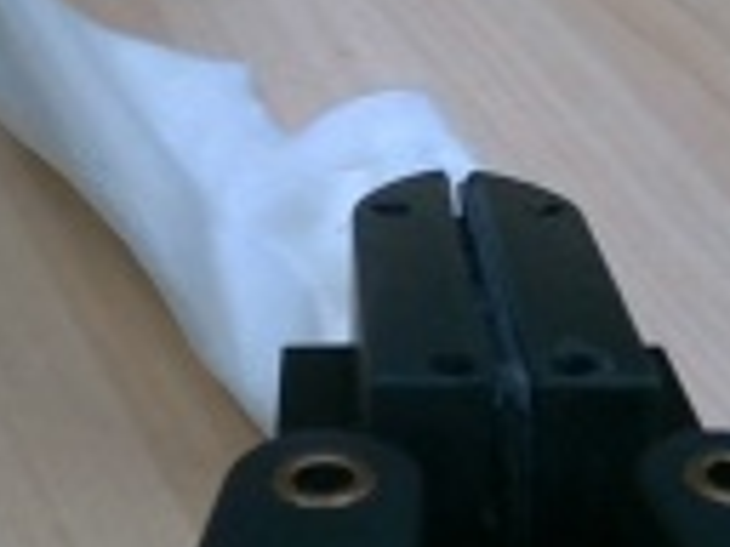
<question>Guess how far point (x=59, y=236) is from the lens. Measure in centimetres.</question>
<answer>Approx. 23.0 centimetres</answer>
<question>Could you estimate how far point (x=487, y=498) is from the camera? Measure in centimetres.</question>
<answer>Approx. 8.1 centimetres</answer>
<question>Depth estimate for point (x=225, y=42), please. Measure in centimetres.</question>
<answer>Approx. 25.9 centimetres</answer>
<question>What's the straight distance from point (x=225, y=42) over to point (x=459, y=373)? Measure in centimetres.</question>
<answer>Approx. 18.9 centimetres</answer>
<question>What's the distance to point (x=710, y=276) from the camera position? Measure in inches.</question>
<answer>Approx. 9.7 inches</answer>
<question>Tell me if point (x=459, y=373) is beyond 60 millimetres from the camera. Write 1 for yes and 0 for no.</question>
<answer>1</answer>
